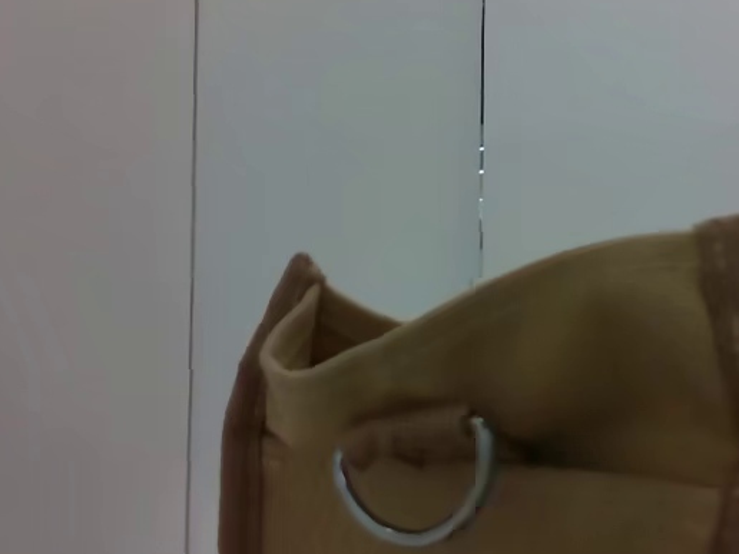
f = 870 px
Operator: Give me the range from the camera to the surface at column 102, row 29. Reply in plain English.
Robot: I'd say 580 millimeters.
Operator: Does the surface at column 105, row 518 or the surface at column 675, row 196 sit farther from the camera? Reply in plain English.
Robot: The surface at column 675, row 196 sits farther back.
Operator: Depth to the surface at column 176, row 308, please. Reply in plain English.
Robot: 642 millimeters from the camera.
Operator: Tell me the distance from the viewpoint to the surface at column 367, row 252. Reply in plain English.
Robot: The surface at column 367, row 252 sits about 813 millimeters away.
Operator: Guess how far the surface at column 726, row 122 is from the lens. Reply in plain English.
Robot: The depth is 821 millimeters.
Operator: Distance of the surface at column 403, row 203 from camera < 420 millimeters?
Robot: No.
